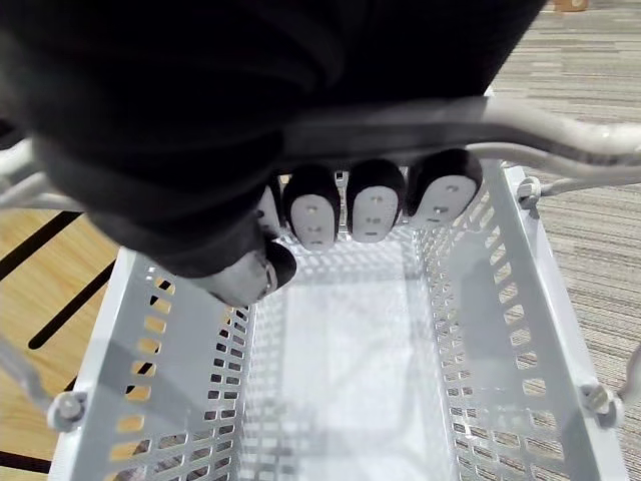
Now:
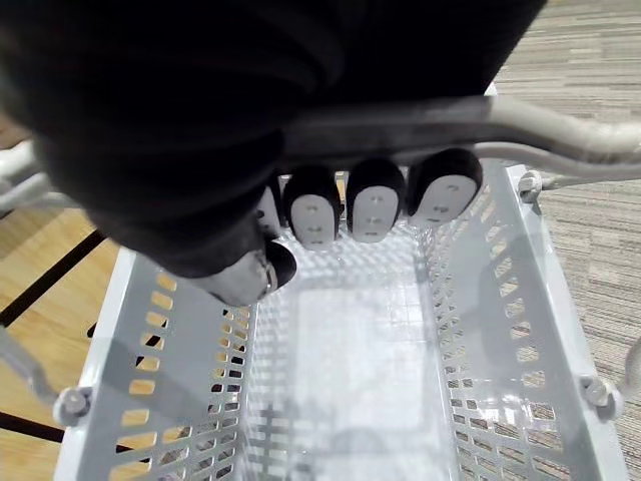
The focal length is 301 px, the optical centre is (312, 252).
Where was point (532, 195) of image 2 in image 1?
[531, 201]
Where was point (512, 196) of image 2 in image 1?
[511, 201]
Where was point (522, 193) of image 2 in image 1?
[521, 199]
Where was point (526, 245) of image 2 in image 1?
[525, 250]
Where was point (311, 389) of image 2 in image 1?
[292, 393]
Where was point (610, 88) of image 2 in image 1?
[564, 102]
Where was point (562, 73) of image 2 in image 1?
[521, 85]
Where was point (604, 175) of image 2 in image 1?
on the gripper
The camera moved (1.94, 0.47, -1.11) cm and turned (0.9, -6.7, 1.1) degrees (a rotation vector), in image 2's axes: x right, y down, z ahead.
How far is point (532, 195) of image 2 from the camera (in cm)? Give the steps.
Same point in image 1: (531, 201)
Lens distortion: small
Without the rotation = (531, 201) rotated by (-0.9, 6.7, -1.1) degrees = (588, 196)
Disparity in x = 588 − 532 = 56 px
Pixels from centre = 588 − 312 = 276 px
Depth = (focal length × move right − pixels from centre × move ahead) ÷ disparity = (301 × 1.94 − 276 × (-1.11)) ÷ 56 = (583.94 − (-306.36)) ÷ 56 = 890.3 ÷ 56 = 15.9 cm
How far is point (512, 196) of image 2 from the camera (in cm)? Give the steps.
Same point in image 1: (511, 201)
Lens distortion: small
Without the rotation = (511, 201) rotated by (-0.9, 6.7, -1.1) degrees = (564, 197)
Disparity in x = 564 − 512 = 52 px
Pixels from centre = 564 − 312 = 252 px
Depth = (focal length × move right − pixels from centre × move ahead) ÷ disparity = (301 × 1.94 − 252 × (-1.11)) ÷ 52 = (583.94 − (-279.72)) ÷ 52 = 863.66 ÷ 52 = 16.6 cm
